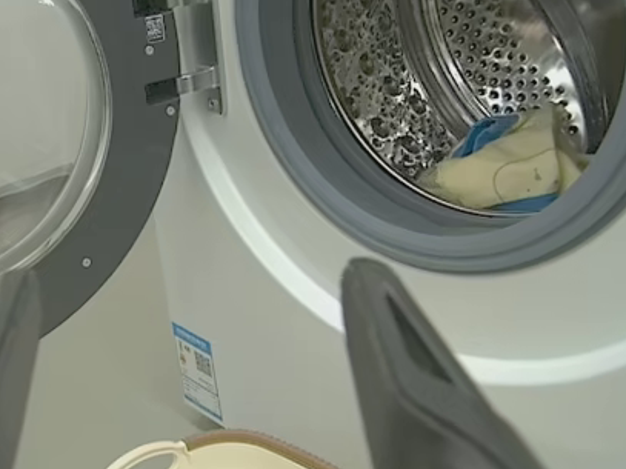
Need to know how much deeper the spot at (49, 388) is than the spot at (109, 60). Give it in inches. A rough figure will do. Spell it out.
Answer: sixteen inches
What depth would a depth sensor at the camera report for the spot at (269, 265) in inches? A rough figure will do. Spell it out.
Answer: twenty-seven inches
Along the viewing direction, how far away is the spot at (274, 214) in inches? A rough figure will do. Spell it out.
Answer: twenty-six inches
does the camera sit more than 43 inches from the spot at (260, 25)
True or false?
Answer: false
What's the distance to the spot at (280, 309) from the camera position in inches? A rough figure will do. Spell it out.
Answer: twenty-seven inches
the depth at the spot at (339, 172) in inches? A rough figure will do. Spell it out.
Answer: twenty-four inches
